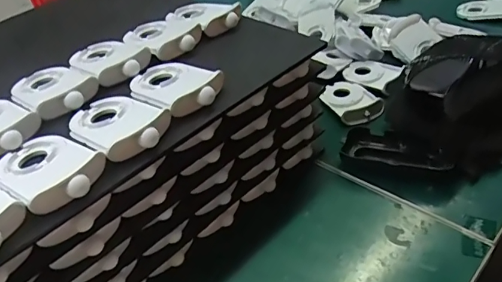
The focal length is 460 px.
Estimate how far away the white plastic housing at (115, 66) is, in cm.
43.9
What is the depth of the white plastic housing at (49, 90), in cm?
40.5
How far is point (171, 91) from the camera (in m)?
0.379
